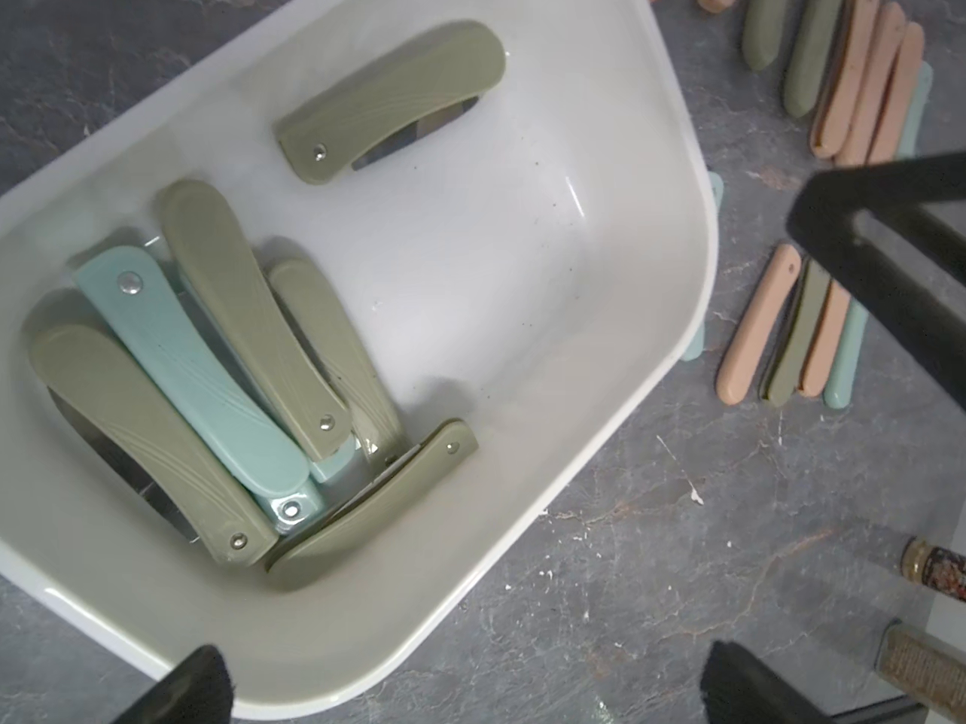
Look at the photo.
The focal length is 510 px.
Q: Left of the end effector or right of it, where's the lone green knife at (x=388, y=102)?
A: Confirmed: left.
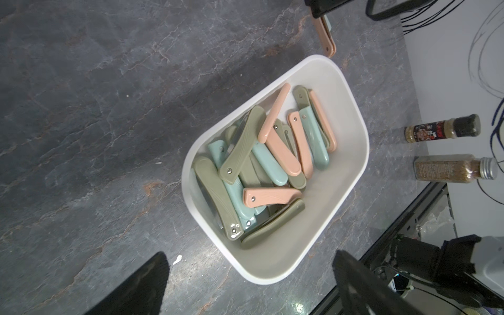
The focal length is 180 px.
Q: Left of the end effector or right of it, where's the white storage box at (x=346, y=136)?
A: Confirmed: right.
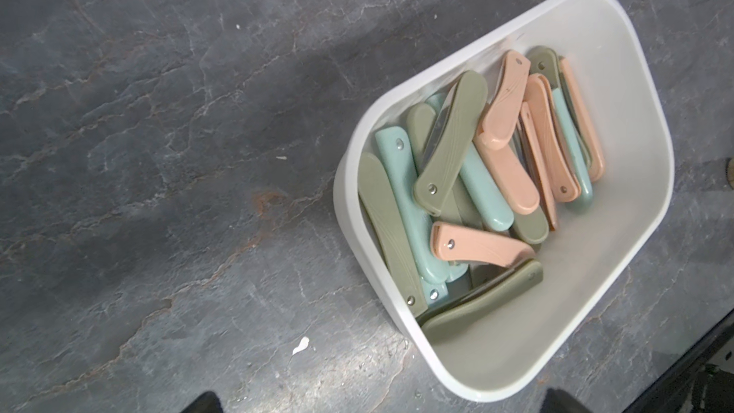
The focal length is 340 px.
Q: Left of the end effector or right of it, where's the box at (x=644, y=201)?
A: Confirmed: right.
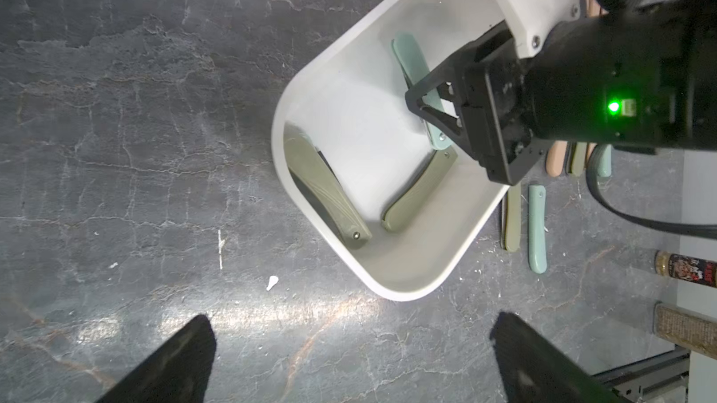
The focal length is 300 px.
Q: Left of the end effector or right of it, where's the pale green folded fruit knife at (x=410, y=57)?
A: Confirmed: right.
